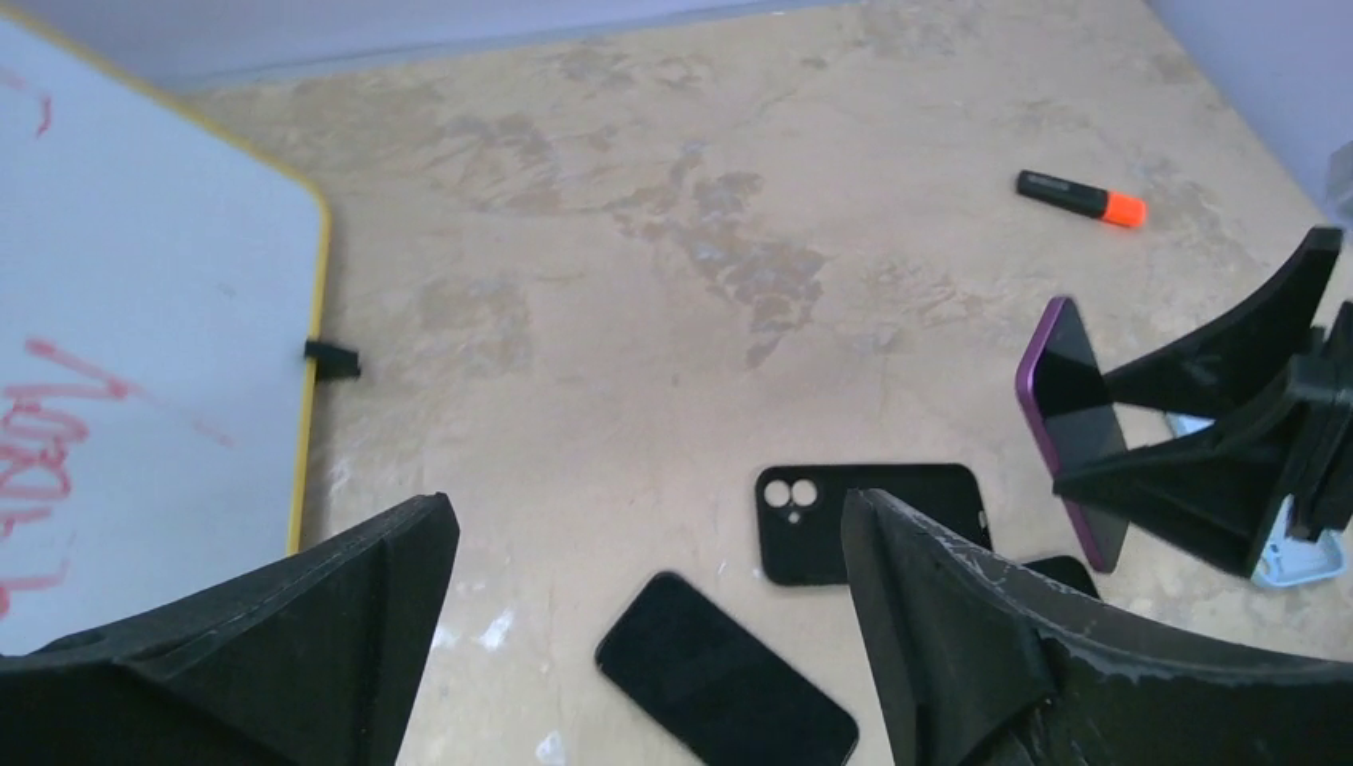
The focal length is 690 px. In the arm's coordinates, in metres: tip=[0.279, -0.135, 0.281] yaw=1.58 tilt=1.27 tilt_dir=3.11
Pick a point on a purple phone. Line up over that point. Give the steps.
Purple phone: pixel (1058, 382)
Going straight down, the gripper lands at: (613, 633)
Gap right in the image ≈ 0.200 m
Gap up in the image ≈ 0.098 m
Image right, in the arm's axes = (cos(yaw), sin(yaw)) = (cos(1.58), sin(1.58)) = (-0.009, 1.000)
Image up, in the arm's axes = (-sin(yaw), cos(yaw)) = (-1.000, -0.009)
Move = gap right * image right + gap up * image up = 0.200 * (-0.009, 1.000) + 0.098 * (-1.000, -0.009) = (-0.100, 0.199) m
Target = tip + move = (0.279, -0.135) + (-0.100, 0.199) = (0.179, 0.064) m
Distance to move = sqrt((-0.100)^2 + 0.199^2) = 0.223 m
Already lined up (within 0.02 m)? 0.223 >= 0.02, so no
